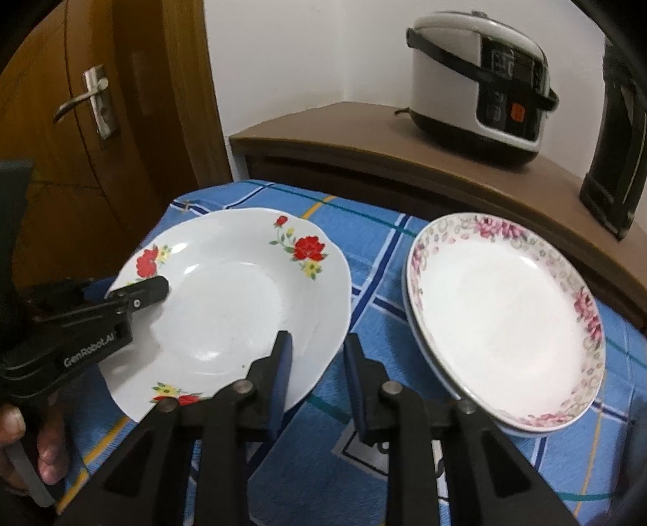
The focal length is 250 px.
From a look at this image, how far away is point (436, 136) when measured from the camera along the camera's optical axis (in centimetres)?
28.4

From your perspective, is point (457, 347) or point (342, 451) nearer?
point (342, 451)

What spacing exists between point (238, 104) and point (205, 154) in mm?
102

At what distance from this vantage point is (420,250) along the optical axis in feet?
0.513

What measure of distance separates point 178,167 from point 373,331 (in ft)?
1.198

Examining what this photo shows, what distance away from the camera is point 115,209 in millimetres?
366

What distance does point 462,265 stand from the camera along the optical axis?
0.179m

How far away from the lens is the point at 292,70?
381 millimetres

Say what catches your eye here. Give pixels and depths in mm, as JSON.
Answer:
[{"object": "blue checked cloth", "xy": [377, 259], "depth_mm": 191}, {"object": "pink-flowered plate", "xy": [504, 316], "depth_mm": 148}, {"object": "red-flowered plate", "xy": [237, 300], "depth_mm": 166}]

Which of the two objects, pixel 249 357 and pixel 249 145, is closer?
pixel 249 357

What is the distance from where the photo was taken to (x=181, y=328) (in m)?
0.147

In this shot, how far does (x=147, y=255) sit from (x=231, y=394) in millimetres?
160

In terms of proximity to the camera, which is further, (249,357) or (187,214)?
(187,214)

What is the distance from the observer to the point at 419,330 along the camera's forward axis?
0.368 feet

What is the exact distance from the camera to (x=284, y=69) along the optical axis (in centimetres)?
36.4

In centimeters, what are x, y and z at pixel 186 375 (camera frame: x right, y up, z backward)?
(-8.1, -6.6, -12.3)

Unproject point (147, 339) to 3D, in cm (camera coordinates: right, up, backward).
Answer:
(-11.8, -5.0, -13.2)

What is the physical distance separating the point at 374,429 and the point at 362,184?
26.9cm
